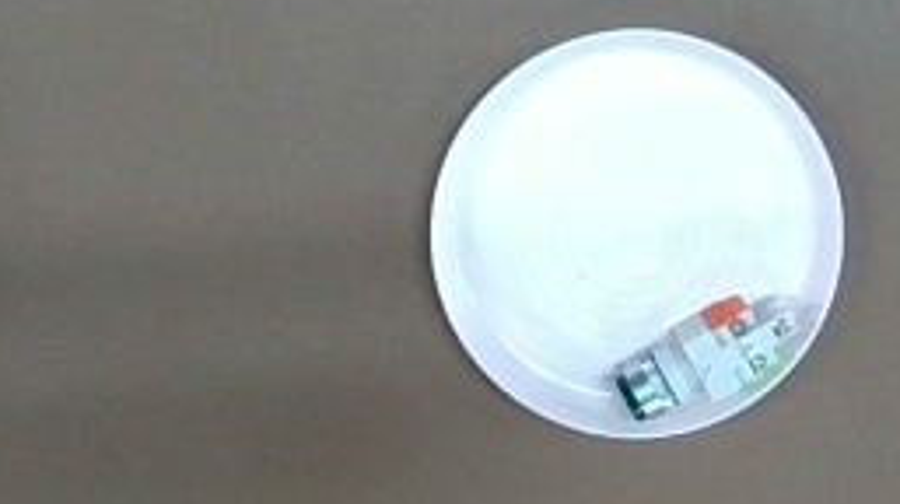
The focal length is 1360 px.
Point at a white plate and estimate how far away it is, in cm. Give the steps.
Location: (639, 180)
Edges: (546, 413), (726, 53)
Size in pixels = √((726 − 546)² + (413 − 53)²) = 402 px
True size ≈ 18.3 cm
Depth = focal length × true size / size in pixels = 1360 × 18.3 / 402 = 61.9 cm
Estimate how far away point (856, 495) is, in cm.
62.9
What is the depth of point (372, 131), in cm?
62.3
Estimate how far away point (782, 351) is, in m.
0.60
